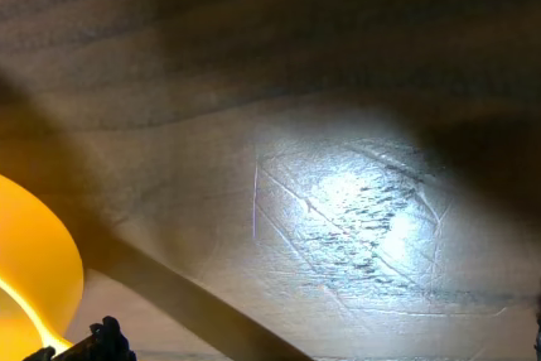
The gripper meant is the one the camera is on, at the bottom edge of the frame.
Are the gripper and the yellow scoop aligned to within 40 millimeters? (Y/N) N
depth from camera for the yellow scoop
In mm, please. 86 millimeters
